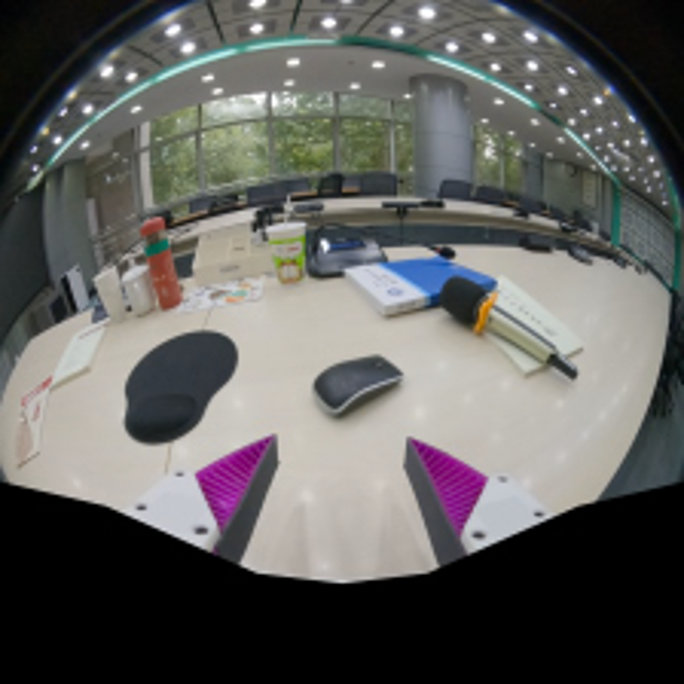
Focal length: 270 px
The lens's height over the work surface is 23.7 centimeters.
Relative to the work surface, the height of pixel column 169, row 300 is 2.0 centimeters.
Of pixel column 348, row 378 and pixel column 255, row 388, pixel column 348, row 378 is higher.
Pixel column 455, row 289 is 6.2 centimeters above the work surface.
